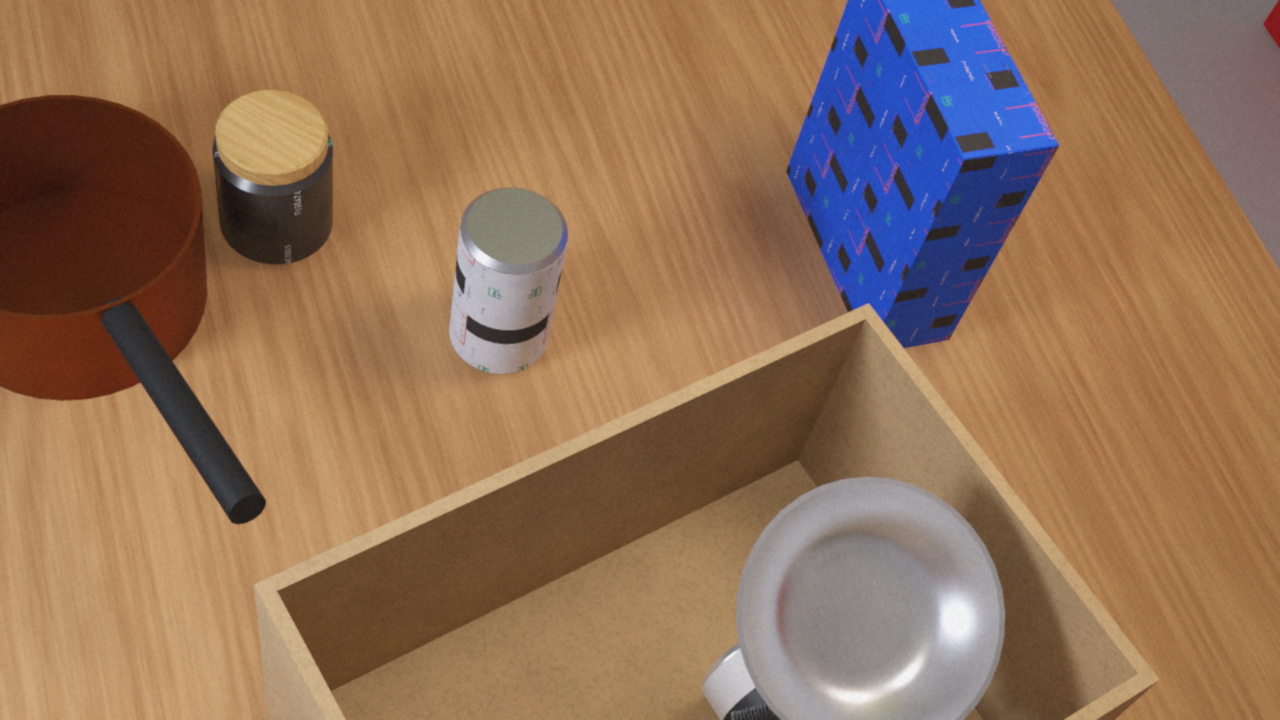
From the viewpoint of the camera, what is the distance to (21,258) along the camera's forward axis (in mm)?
1070

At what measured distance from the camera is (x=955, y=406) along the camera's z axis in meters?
1.126

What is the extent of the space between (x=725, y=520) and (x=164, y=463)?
35.1 cm

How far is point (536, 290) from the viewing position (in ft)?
3.300

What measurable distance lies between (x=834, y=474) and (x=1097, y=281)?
0.297 metres

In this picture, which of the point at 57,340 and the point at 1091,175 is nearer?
the point at 57,340

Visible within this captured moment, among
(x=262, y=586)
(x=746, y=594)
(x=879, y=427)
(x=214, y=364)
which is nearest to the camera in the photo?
(x=262, y=586)

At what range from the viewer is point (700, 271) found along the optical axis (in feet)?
3.787

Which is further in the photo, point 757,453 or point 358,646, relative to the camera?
point 757,453

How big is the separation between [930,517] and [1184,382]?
0.375 metres

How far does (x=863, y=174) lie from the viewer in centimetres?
109.1

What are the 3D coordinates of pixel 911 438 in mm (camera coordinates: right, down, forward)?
(157, 45, 948)

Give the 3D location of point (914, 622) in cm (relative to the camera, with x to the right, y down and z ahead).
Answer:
(14.9, 14.3, 89.3)

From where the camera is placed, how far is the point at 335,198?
1.140m

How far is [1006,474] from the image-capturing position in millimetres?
1102

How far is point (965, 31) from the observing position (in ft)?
3.338

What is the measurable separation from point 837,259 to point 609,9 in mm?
287
